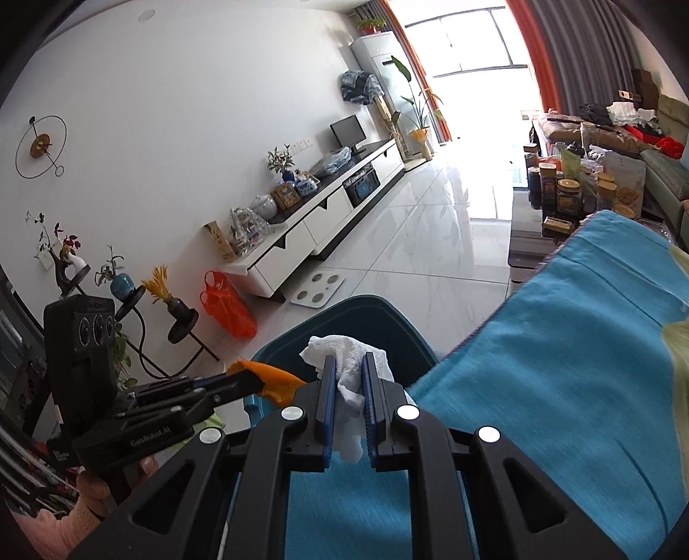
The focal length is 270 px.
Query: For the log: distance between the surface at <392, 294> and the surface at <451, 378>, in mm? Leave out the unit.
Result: 1144
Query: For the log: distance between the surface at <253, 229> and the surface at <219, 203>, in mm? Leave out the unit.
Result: 312
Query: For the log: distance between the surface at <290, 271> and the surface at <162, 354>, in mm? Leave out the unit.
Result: 963
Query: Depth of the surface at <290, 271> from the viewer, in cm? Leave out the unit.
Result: 158.9
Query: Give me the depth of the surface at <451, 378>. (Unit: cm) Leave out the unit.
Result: 14.7
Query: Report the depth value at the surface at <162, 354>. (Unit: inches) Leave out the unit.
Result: 49.8
